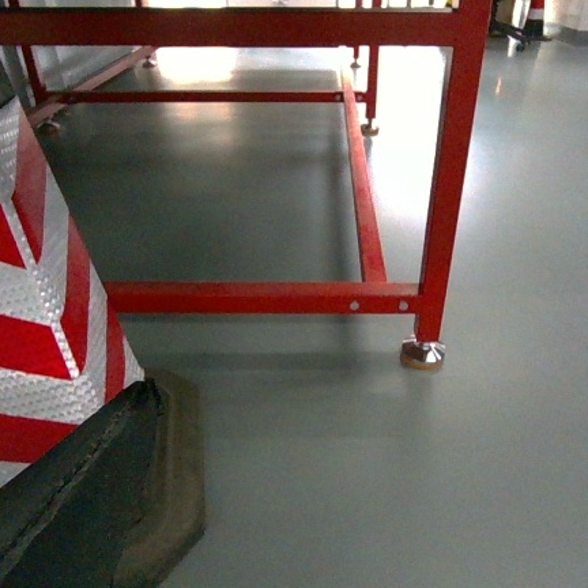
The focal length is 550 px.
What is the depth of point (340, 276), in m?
1.203
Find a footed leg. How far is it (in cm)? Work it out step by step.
Pixel: (425, 351)
Edges: (400, 351), (444, 357)
Size in the image = √((444 - 400)² + (357 - 351)²) = 44 px
True size ≈ 7.7 cm
Depth = focal length · true size / size in the image = 550 · 7.7 / 44 = 96.2 cm
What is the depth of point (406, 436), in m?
0.825
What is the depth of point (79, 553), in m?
0.073
